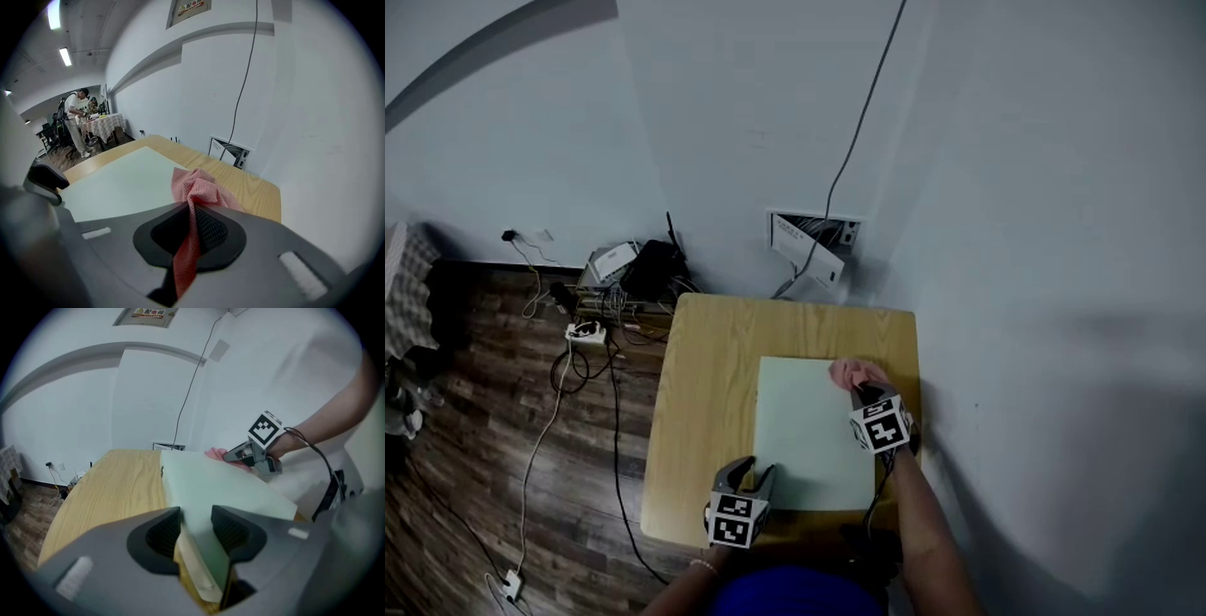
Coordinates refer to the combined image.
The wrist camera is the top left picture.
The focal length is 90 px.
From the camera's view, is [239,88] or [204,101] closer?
[239,88]

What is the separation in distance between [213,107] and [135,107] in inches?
61.84

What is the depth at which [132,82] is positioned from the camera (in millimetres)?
1175

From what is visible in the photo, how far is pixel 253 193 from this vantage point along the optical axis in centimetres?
18.9

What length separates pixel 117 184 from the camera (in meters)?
0.123

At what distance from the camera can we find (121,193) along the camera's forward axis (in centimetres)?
11.2

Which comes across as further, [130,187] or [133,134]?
[133,134]

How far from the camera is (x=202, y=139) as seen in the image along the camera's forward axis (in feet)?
2.422

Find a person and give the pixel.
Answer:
[72, 120]

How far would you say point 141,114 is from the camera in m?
1.328

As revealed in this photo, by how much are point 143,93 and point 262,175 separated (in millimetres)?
1667

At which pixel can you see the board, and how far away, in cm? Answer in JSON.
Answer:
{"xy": [120, 181], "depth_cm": 12.9}

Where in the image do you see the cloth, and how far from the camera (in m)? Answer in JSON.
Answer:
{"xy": [196, 184], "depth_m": 0.119}

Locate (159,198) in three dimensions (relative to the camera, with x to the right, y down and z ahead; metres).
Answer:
(-0.044, 0.058, 0.114)

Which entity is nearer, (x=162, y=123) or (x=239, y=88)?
(x=239, y=88)

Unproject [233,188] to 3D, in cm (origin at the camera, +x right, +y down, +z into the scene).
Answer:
(10.2, 8.0, 20.3)

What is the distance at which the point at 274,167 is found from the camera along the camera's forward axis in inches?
15.99

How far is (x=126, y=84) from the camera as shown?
1343 mm

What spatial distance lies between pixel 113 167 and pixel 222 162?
30.3cm

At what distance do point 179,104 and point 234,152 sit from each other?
0.612 meters
